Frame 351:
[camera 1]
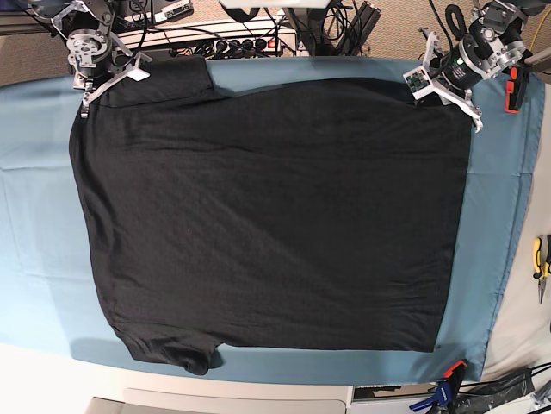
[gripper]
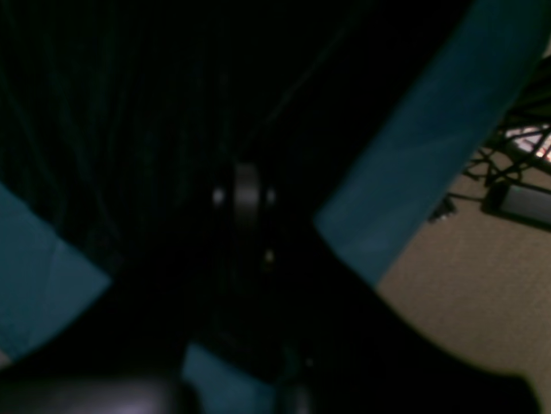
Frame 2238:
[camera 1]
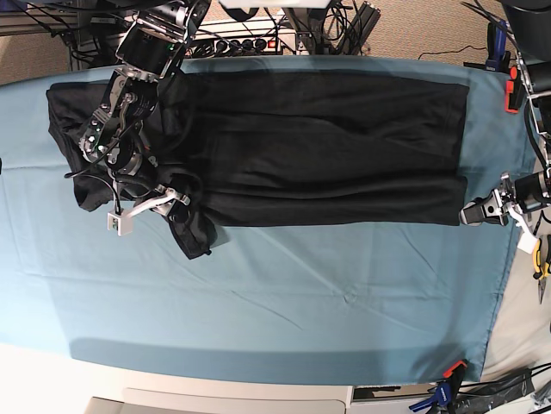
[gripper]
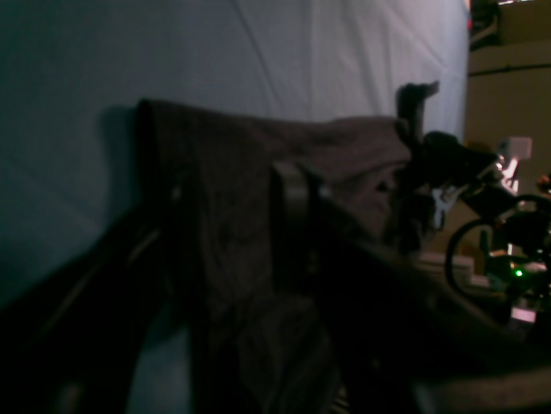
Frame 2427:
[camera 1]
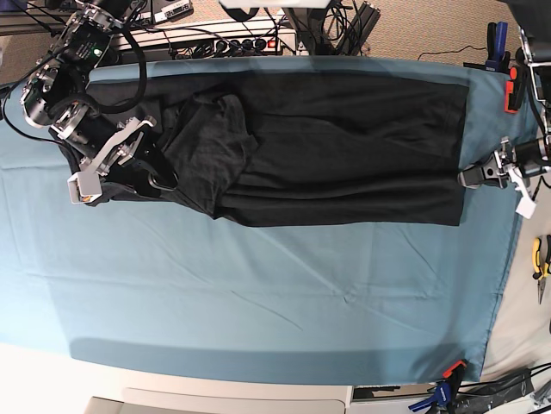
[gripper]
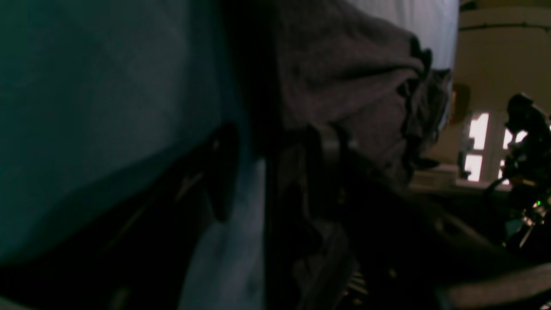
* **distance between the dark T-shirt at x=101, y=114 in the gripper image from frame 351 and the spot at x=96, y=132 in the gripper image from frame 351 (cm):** 1.1
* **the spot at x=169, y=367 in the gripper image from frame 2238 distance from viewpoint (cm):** 14.6
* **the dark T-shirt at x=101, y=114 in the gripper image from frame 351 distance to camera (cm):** 16.0
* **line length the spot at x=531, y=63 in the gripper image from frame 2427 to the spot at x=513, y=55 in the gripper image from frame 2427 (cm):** 11.9
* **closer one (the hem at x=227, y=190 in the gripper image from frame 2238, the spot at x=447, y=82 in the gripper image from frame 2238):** hem at x=227, y=190 in the gripper image from frame 2238
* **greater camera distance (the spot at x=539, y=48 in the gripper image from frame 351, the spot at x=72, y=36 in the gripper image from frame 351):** spot at x=72, y=36 in the gripper image from frame 351
